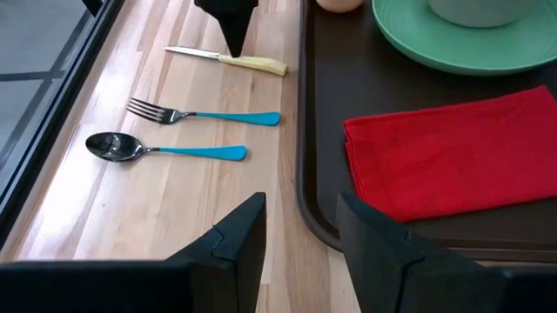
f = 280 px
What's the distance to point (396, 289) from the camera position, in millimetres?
I'd estimate 64 millimetres.

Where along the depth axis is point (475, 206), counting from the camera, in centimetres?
Roughly 26.6 centimetres from the viewpoint.

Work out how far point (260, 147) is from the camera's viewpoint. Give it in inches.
Maybe 13.3 inches.

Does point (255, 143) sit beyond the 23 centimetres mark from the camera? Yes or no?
yes

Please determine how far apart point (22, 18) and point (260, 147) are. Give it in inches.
Roughly 114.8 inches in a straight line.

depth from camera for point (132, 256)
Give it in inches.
It's about 11.5 inches away.

